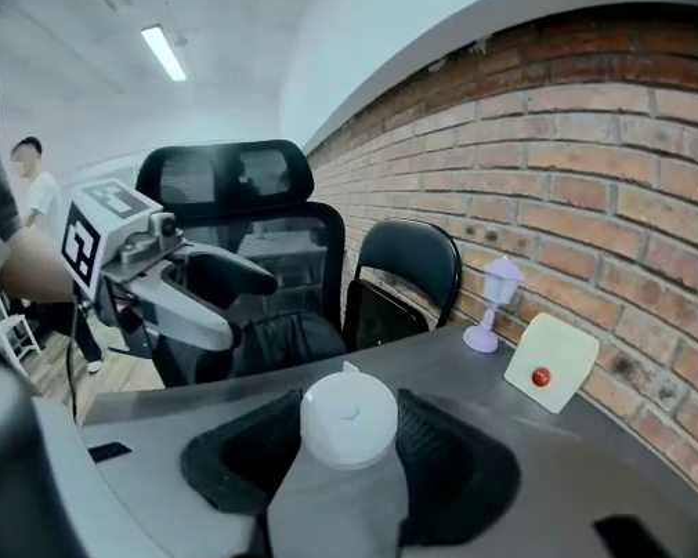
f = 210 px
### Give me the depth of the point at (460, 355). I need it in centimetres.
The camera is 36.3 cm from the point at (460, 355).

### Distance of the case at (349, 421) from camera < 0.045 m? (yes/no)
No.

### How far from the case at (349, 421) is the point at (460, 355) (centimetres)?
Straight line: 36.0 cm.

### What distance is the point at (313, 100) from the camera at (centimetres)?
Somewhere near 108.2 cm.

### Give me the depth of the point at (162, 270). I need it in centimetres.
Maybe 14.5 cm.

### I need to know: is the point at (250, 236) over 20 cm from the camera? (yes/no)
Yes.

